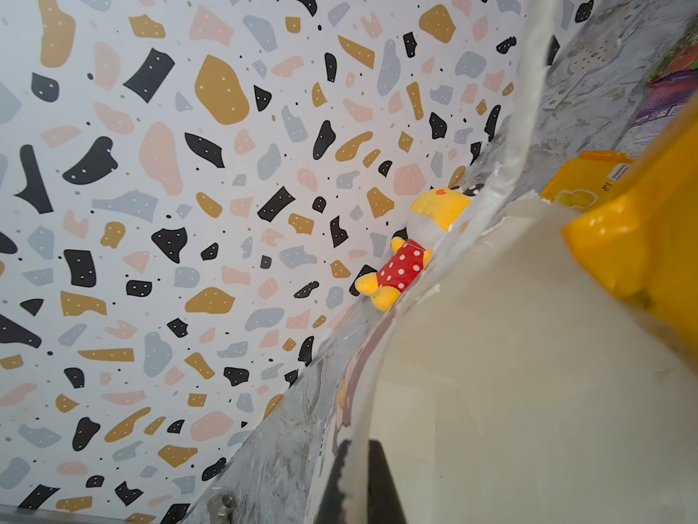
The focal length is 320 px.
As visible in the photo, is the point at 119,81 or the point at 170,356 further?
the point at 170,356

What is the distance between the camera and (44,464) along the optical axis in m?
0.430

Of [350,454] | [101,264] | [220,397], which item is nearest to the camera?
[350,454]

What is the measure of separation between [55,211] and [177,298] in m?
0.152

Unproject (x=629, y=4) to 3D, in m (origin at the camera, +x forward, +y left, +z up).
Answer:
(0.504, -0.446, 0.381)

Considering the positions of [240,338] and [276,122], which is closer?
[276,122]

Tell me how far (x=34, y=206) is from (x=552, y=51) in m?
0.781

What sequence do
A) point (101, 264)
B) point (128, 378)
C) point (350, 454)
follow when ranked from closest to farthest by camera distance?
point (350, 454) → point (101, 264) → point (128, 378)

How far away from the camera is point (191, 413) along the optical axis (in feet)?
1.637

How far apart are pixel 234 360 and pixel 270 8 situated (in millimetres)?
445

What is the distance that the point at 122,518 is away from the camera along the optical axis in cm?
50.2

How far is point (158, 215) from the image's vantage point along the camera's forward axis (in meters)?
0.406

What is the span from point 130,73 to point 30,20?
0.250ft

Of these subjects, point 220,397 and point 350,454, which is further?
point 220,397

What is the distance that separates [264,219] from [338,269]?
14.3 cm

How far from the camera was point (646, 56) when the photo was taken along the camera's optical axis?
1.396ft

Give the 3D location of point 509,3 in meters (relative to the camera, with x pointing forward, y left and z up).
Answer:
(0.511, -0.254, 0.379)

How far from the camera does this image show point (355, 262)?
54.2cm

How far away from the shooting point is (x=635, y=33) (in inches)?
18.20

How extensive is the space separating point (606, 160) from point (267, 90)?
1.292 ft

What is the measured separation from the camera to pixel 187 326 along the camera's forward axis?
45.9 cm

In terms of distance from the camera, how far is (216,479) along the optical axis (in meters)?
0.548

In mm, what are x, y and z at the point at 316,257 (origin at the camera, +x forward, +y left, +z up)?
(510, 51, 5)
